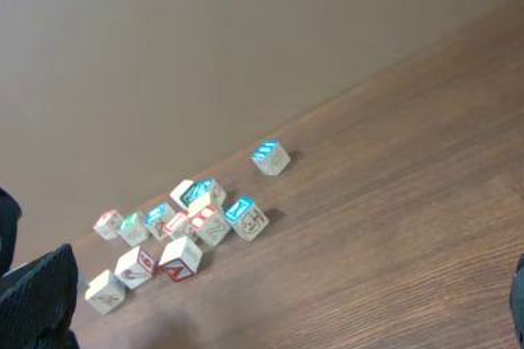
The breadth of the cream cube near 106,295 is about 4cm.
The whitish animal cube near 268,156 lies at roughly 54cm from the camera.
